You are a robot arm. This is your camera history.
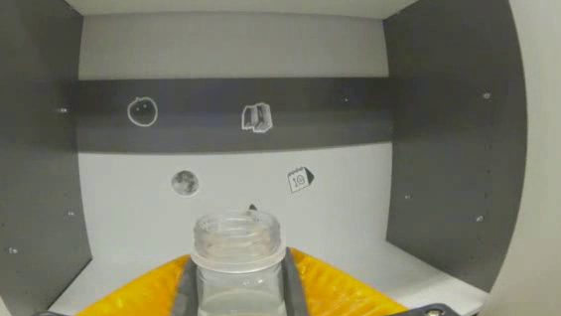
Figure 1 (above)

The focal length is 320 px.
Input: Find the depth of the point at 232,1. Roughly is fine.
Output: Approximately 0.39 m.
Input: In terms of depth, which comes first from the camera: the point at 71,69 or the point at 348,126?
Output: The nearer one is the point at 71,69.
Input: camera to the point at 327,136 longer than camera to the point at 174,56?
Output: yes
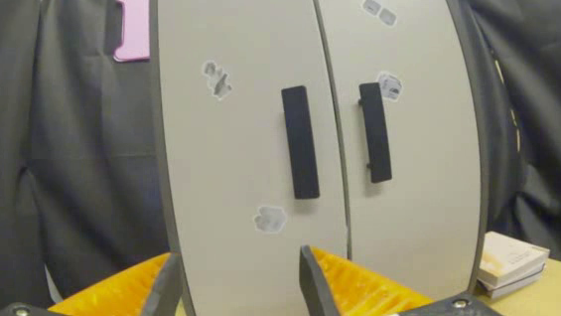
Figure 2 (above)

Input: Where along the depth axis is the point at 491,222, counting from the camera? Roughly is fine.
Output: The point at 491,222 sits about 0.48 m away.
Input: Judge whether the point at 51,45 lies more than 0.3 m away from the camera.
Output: yes
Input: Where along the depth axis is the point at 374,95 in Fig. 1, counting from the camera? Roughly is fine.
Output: It's about 0.50 m away.
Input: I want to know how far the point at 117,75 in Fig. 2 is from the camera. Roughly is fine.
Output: About 0.73 m from the camera.
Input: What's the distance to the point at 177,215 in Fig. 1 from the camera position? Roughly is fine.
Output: 0.45 m from the camera.
